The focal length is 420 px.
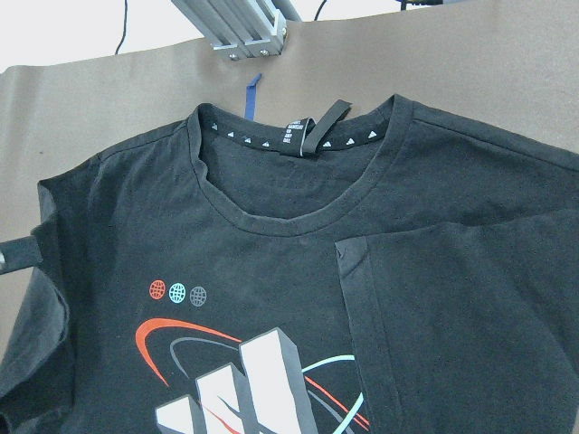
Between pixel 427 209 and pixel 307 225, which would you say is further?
pixel 307 225

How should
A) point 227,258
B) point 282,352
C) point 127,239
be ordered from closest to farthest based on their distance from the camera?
point 282,352 → point 227,258 → point 127,239

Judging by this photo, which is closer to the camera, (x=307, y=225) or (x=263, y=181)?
(x=307, y=225)

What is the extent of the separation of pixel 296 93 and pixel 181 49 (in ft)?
0.497

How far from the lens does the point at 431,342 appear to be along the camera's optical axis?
0.955 ft

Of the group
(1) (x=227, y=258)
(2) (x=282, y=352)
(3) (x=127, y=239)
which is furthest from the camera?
(3) (x=127, y=239)

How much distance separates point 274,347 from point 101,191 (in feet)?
0.804

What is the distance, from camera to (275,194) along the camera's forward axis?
0.366 meters

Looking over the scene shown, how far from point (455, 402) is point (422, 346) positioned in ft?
0.131

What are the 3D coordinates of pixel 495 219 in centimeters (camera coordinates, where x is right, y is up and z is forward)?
(14.5, -0.3, 29.5)

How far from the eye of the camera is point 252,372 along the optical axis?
0.341 metres

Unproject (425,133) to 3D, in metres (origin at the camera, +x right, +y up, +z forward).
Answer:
(0.103, 0.063, 0.320)

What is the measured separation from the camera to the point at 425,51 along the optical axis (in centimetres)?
34.1

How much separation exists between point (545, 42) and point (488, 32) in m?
0.042

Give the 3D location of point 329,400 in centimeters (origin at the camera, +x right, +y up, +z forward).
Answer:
(2.9, -13.9, 31.4)

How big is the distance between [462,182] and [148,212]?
0.948 ft

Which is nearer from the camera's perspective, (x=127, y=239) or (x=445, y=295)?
(x=445, y=295)

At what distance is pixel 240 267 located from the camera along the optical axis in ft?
1.196

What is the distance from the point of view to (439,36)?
0.339 metres

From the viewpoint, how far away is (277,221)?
1.168 ft

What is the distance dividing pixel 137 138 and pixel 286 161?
173 millimetres

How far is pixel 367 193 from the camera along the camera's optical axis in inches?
13.12

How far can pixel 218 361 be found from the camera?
13.96 inches
